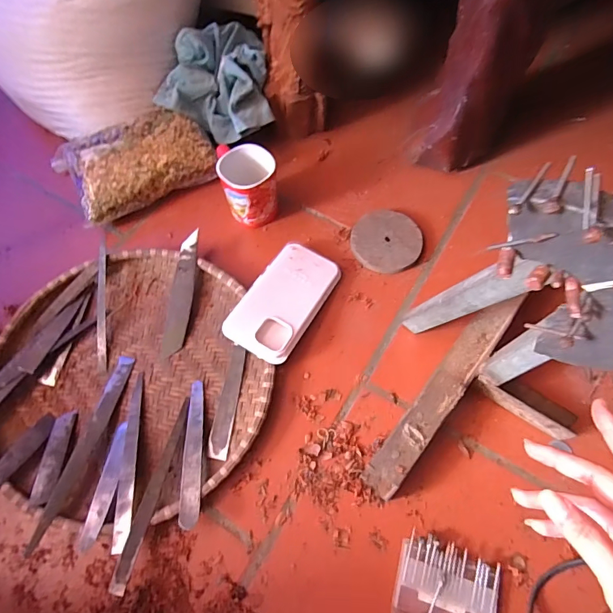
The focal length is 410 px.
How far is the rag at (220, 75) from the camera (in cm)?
63.8
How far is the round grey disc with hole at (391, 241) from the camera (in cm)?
59.2
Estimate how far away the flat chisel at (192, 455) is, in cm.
46.4
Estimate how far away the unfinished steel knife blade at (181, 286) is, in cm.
55.1
